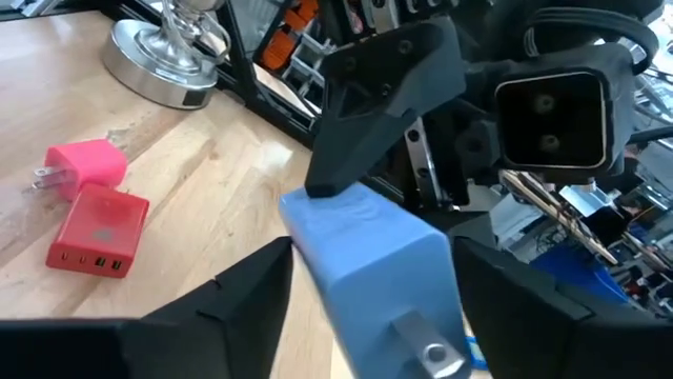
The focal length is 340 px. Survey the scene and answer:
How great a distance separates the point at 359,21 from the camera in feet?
0.491

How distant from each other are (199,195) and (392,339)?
0.929 feet

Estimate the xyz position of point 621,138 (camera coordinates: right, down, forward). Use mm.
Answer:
(121, -22, 143)

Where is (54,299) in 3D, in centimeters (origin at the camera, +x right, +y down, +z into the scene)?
(-16.5, 6.3, 19.6)

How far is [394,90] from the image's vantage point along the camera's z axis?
0.119 metres

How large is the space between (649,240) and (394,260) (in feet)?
21.096

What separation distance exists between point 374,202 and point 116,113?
332 mm

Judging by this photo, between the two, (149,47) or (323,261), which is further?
(149,47)

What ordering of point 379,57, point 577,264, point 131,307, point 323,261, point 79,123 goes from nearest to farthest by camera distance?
point 323,261, point 379,57, point 131,307, point 79,123, point 577,264

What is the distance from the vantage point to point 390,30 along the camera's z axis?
140 millimetres

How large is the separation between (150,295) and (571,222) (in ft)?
8.596

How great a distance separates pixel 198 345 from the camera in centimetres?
5.0

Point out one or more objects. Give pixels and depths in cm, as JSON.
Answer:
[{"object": "block", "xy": [367, 262], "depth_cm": 7.6}]

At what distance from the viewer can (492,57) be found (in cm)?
18.8

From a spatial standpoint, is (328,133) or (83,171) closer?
(328,133)

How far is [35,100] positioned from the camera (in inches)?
11.12

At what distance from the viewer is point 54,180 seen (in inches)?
9.23

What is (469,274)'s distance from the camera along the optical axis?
92mm
